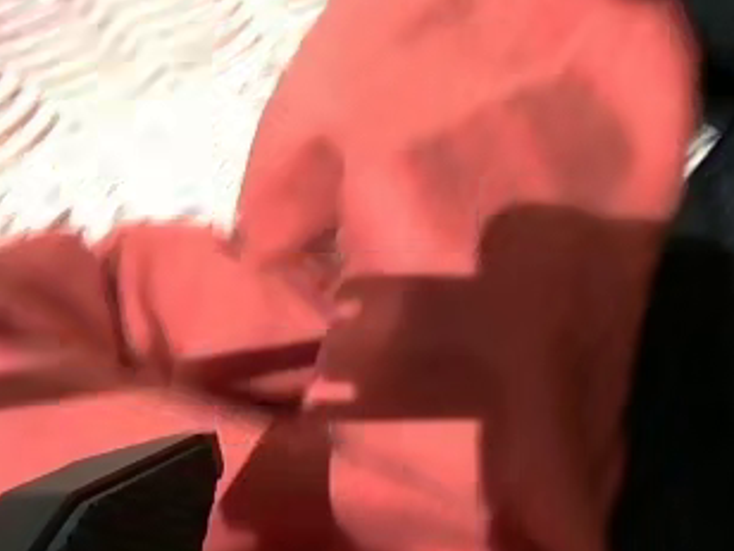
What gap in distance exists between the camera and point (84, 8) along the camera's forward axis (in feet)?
0.646

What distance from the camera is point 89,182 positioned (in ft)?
0.707

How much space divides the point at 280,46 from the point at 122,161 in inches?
1.68

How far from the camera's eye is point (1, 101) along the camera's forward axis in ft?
0.668

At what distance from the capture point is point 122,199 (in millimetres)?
217

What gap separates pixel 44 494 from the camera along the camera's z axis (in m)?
0.089

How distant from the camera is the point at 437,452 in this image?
0.480ft

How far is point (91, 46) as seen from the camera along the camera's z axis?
8.02 inches

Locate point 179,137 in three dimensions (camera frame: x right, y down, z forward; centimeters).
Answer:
(-4.1, -3.0, 22.1)

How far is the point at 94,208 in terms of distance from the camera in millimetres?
216

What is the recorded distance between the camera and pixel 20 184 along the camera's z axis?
0.692 feet

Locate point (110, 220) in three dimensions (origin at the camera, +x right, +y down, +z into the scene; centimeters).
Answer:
(-5.5, -1.1, 21.6)

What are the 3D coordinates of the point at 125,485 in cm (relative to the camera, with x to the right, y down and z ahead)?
(-2.3, 2.0, 9.2)
